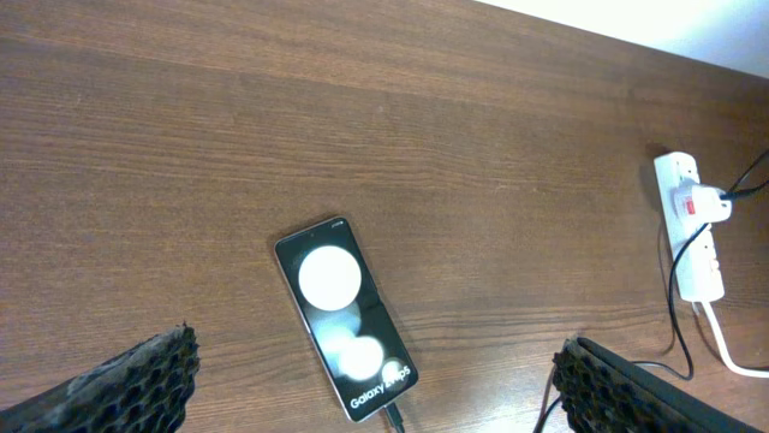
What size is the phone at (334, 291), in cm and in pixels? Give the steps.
Actual size ≈ 16.5 cm
Opposite edges: (306, 229), (386, 404)
Apparent size = sqrt((386 - 306)^2 + (404 - 229)^2) = 192 px
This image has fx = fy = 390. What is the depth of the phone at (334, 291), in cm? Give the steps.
Distance from the camera = focal length * actual size / apparent size = 390 * 16.5 / 192 = 33.5 cm
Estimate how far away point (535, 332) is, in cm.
42.4
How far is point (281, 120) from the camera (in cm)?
36.4
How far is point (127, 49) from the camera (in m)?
0.325
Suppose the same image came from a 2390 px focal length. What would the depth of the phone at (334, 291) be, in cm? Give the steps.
Distance from the camera = focal length * actual size / apparent size = 2390 * 16.5 / 192 = 205.4 cm
